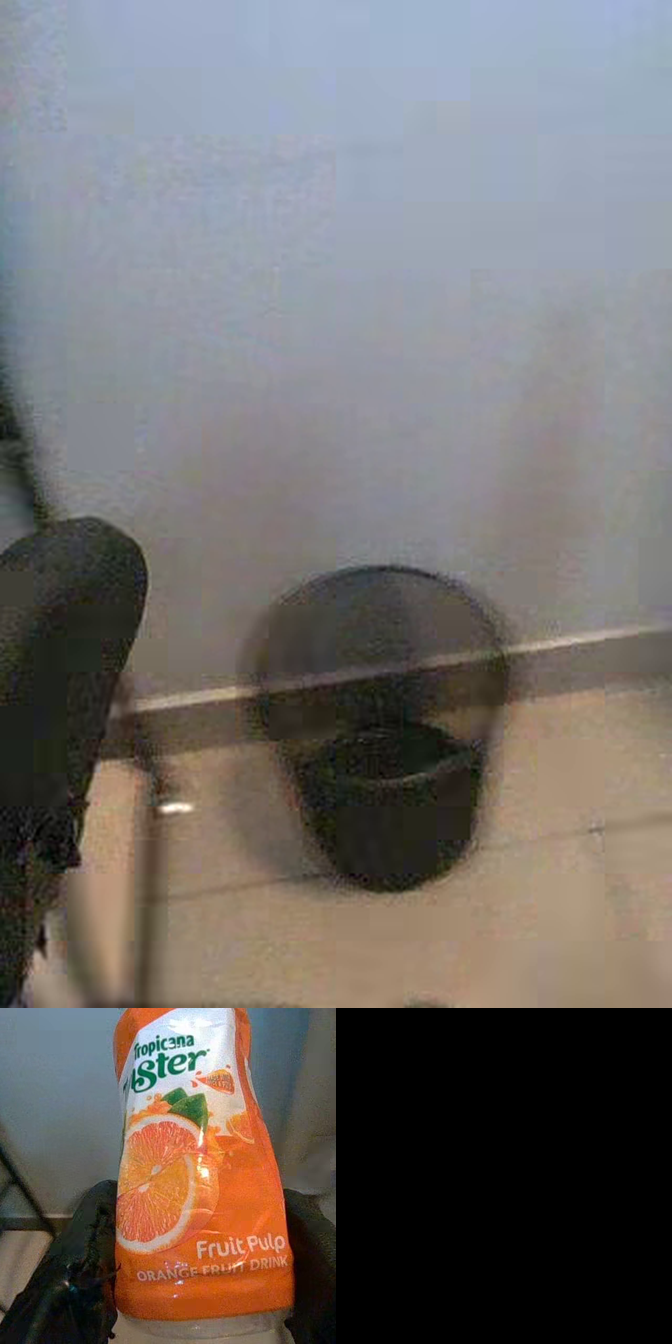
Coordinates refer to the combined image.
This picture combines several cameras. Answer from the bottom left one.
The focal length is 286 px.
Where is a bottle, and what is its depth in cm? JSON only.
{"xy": [195, 1169], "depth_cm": 6.8}
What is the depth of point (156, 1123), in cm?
7.6
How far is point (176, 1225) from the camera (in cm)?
6.3
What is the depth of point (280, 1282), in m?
0.063
